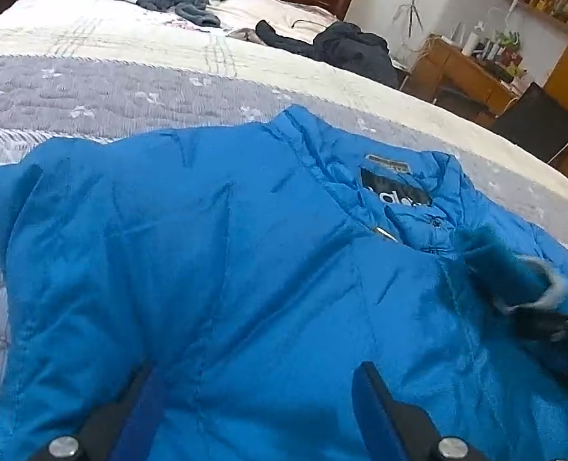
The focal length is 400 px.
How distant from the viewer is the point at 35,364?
3.74 inches

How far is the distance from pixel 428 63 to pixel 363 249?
3.013 m

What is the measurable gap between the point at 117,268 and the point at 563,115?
7.023 feet

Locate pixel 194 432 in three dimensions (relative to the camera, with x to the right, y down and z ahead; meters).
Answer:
(-0.029, 0.064, 0.114)

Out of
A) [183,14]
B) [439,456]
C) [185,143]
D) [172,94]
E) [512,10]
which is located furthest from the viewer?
[512,10]

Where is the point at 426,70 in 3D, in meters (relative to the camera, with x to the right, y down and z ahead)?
(1.073, -1.222, 2.712)

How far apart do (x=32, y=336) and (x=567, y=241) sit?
56.4 centimetres

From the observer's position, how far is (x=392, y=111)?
486 mm

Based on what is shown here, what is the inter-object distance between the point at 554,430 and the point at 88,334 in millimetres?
199

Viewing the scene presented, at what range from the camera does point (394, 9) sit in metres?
2.591

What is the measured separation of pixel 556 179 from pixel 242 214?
2.517 feet

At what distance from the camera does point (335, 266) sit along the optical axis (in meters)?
0.170

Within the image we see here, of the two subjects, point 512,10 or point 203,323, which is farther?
point 512,10

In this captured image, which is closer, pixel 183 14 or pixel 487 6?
pixel 183 14

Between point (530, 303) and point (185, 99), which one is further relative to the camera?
point (185, 99)

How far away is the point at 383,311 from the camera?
159 mm

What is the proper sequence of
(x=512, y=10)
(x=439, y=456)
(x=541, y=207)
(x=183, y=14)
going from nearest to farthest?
1. (x=439, y=456)
2. (x=541, y=207)
3. (x=183, y=14)
4. (x=512, y=10)

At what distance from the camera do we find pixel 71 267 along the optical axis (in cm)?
11.2

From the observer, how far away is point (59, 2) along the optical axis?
1427mm

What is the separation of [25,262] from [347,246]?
134mm

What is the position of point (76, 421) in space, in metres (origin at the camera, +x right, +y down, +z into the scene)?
(-0.058, 0.053, 0.091)

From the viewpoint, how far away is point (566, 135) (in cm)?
154.7

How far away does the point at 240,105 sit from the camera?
0.337 metres
